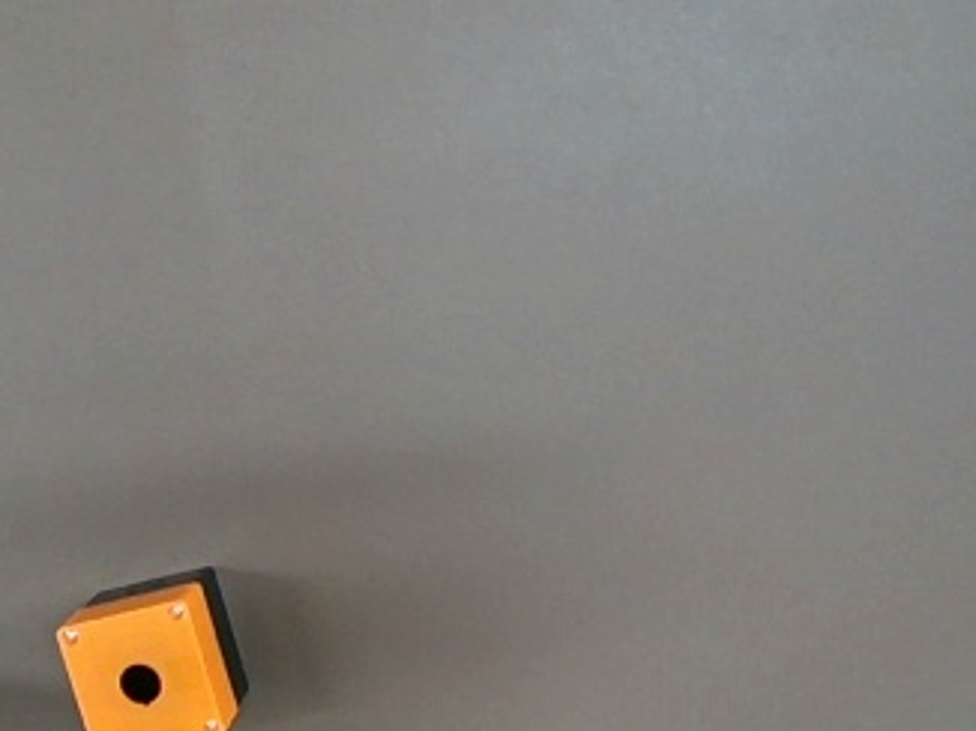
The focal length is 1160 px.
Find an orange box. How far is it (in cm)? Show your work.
Location: (148, 651)
Edge pixels: (74, 691), (236, 645)
Apparent span = √((236 - 74)² + (691 - 645)²) = 168 px
Actual span ≈ 8.7 cm
Distance = focal length · actual span / apparent span = 1160 · 8.7 / 168 = 60.1 cm
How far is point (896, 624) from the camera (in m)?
0.636
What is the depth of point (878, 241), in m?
0.605
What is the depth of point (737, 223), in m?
0.608
